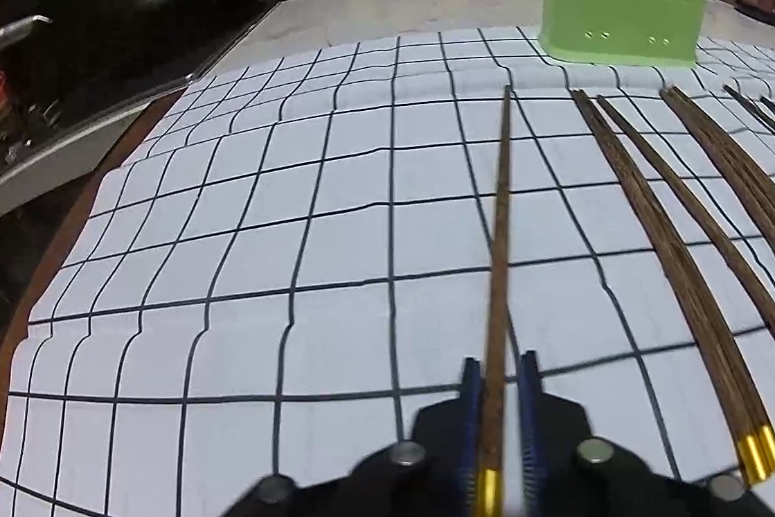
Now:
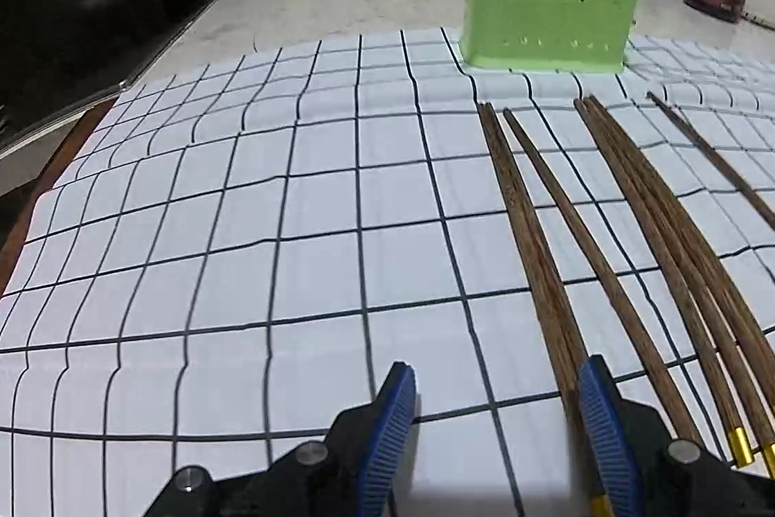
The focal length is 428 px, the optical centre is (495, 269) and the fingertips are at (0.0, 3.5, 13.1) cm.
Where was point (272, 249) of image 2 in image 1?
[385, 212]
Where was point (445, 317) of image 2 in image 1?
[577, 273]
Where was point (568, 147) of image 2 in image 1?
[662, 130]
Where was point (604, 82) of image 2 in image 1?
[682, 75]
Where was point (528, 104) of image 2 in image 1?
[617, 93]
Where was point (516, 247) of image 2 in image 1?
[633, 212]
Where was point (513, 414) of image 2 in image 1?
[656, 362]
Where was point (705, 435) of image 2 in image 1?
out of view
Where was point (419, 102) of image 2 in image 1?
[514, 88]
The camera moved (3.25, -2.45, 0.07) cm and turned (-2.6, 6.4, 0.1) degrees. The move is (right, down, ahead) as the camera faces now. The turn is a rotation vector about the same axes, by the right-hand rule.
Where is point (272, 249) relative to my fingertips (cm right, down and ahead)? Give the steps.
Same point in image 1: (385, 212)
Lens distortion: too large to triangulate
Estimated depth ≈ 17.6 cm
Right of the camera ≈ -10.2 cm
Down from the camera ≈ -0.9 cm
From the fingertips = (right, down, depth) - fingertips = (-10.2, -0.9, 17.6) - (0.0, 3.5, 13.1) = (-10.2, -4.4, 4.5) cm
Between the fingers? no
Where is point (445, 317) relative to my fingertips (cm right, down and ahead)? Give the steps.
Same point in image 1: (577, 273)
Lens distortion: small
Without the rotation = (577, 273) rotated by (2.6, -6.4, -0.1) degrees = (528, 254)
Parallax in x = 528 - 445 = 83 px
Pixels from centre = 528 - 495 = 33 px
Depth = (focal length * move right - pixels from centre * move ahead) / parallax = (428 * 3.25 - 33 * 0.07) / 83 = (1391 - 2.31) / 83 = 1388.69 / 83 = 16.7 cm
Right of the camera = (x - centre x) * depth / focal length = (445 - 495) * 16.7 / 428 = -2.0 cm
Down from the camera = (y - centre y) * depth / focal length = (317 - 269) * 16.7 / 428 = 1.9 cm
From the fingertips = (right, down, depth) - fingertips = (-2.0, 1.9, 16.7) - (0.0, 3.5, 13.1) = (-2.0, -1.6, 3.6) cm
Between the fingers? no
